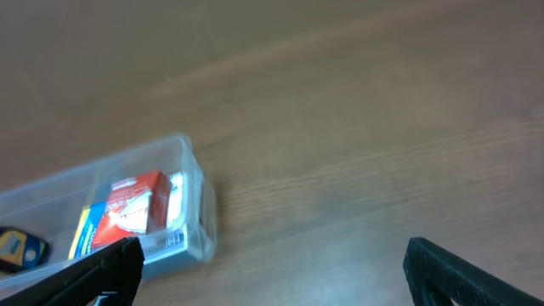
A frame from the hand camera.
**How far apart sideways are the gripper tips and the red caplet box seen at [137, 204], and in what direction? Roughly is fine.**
0.15 m left, more or less.

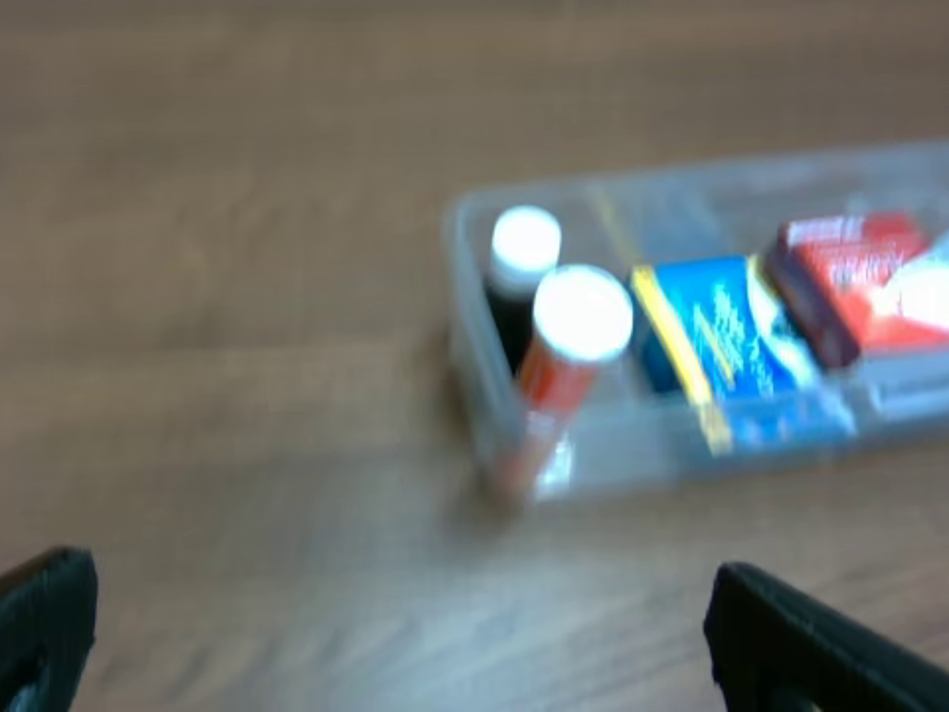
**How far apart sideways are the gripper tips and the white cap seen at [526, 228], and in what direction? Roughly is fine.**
0.05 m right, more or less.

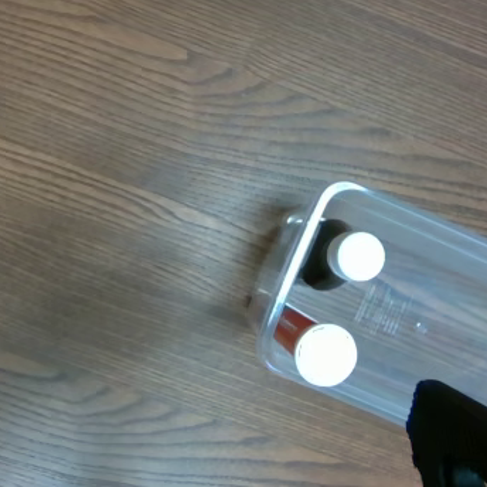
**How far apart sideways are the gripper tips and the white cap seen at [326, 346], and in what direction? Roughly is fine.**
0.07 m right, more or less.

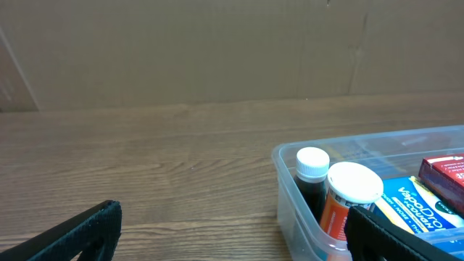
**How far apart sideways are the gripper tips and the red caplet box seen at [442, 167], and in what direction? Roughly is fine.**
0.24 m right, more or less.

